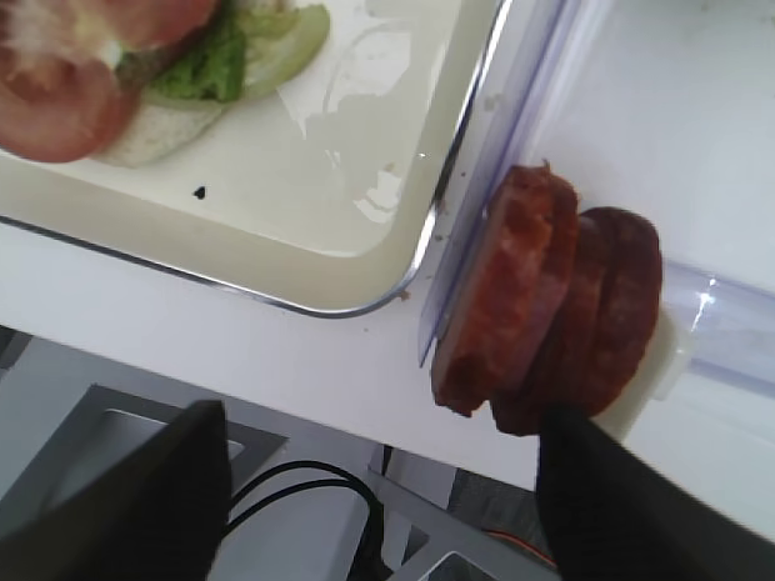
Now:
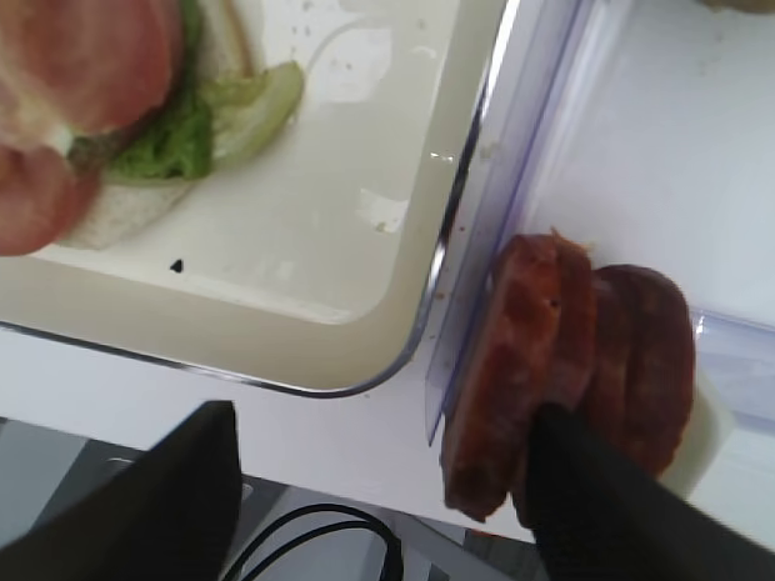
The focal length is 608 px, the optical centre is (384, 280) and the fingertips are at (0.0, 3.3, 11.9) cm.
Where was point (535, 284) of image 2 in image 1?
[531, 203]
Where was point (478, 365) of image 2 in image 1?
[479, 270]
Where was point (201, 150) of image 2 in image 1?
[235, 75]
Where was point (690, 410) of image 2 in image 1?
[654, 326]
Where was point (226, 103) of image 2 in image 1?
[260, 34]
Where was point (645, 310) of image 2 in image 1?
[622, 239]
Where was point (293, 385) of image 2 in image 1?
[299, 303]
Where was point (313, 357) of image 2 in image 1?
[318, 283]
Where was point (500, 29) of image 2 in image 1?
out of view
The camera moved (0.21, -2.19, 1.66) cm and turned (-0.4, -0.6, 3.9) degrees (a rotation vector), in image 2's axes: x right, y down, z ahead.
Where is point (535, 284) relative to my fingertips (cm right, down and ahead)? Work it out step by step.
Same point in image 1: (531, 203)
Lens distortion: small
Without the rotation = (531, 203) rotated by (0.4, 0.6, -3.9) degrees = (532, 188)
Parallax in y = 188 - 284 = -96 px
Pixels from centre = 188 - 280 = -92 px
Depth = (focal length * move down - pixels from centre * move ahead) / parallax = (608 * (-2.19) - (-92) * 1.66) / (-96) = (-1331.52 - (-152.72)) / (-96) = -1178.8 / (-96) = 12.3 cm
Right of the camera = (x - centre x) * depth / focal length = (535 - 384) * 12.3 / 608 = 3.1 cm
Down from the camera = (y - centre y) * depth / focal length = (284 - 280) * 12.3 / 608 = 0.1 cm
Offset = (right, down, depth) - fingertips = (3.1, 0.1, 12.3) - (0.0, 3.3, 11.9) = (3.1, -3.2, 0.4) cm
Would closing now pinch that exact spot? no
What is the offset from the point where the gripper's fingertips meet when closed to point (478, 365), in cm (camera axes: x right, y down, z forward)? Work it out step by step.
Same point in image 1: (479, 270)
Lens distortion: small
Without the rotation = (479, 270) rotated by (0.4, 0.6, -3.9) degrees = (484, 259)
Parallax in y = 259 - 365 = -106 px
Pixels from centre = 259 - 280 = -21 px
Depth = (focal length * move down - pixels from centre * move ahead) / parallax = (608 * (-2.19) - (-21) * 1.66) / (-106) = (-1331.52 - (-34.86)) / (-106) = -1296.66 / (-106) = 12.2 cm
Right of the camera = (x - centre x) * depth / focal length = (478 - 384) * 12.2 / 608 = 1.9 cm
Down from the camera = (y - centre y) * depth / focal length = (365 - 280) * 12.2 / 608 = 1.7 cm
Offset = (right, down, depth) - fingertips = (1.9, 1.7, 12.2) - (0.0, 3.3, 11.9) = (1.9, -1.6, 0.3) cm
Would closing now pinch that exact spot? maybe
